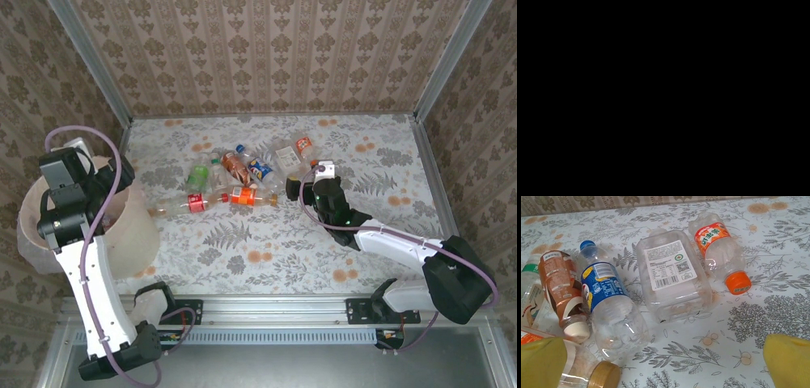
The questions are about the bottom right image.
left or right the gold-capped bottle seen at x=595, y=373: left
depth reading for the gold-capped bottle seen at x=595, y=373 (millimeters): 207
